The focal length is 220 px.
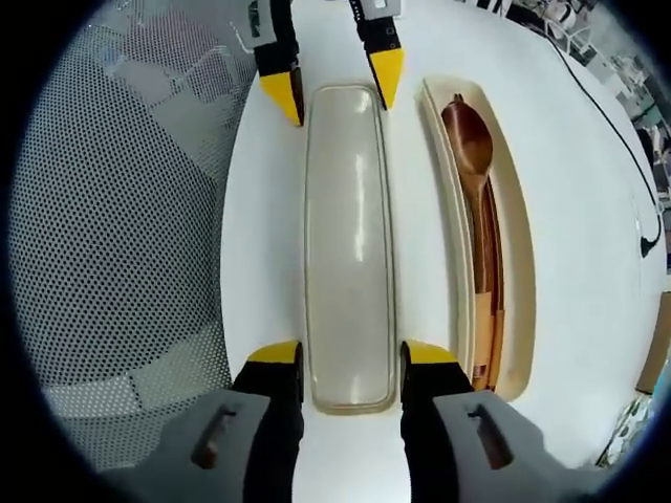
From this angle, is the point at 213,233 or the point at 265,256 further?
the point at 213,233

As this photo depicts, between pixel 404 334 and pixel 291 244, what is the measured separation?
87mm

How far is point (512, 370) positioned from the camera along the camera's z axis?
0.324 ft

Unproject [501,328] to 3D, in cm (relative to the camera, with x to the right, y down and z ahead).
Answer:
(9.7, 5.1, 10.6)

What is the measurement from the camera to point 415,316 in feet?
0.401

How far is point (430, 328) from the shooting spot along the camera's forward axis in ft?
0.395

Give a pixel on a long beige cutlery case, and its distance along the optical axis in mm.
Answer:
(514, 262), 112 mm

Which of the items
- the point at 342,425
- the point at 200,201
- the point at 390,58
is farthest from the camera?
the point at 200,201

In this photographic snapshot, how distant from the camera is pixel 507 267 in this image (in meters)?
0.115

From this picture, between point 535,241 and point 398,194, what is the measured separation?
115 mm

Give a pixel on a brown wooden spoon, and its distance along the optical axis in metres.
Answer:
[469, 141], 0.117 metres

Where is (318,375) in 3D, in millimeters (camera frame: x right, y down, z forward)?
(-16, 77, 115)

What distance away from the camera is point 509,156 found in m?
0.110

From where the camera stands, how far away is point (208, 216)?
165mm

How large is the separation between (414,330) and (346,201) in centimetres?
8.7

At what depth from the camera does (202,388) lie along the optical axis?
0.405 ft

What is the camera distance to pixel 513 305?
0.358ft

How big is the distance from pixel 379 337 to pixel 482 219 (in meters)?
0.094
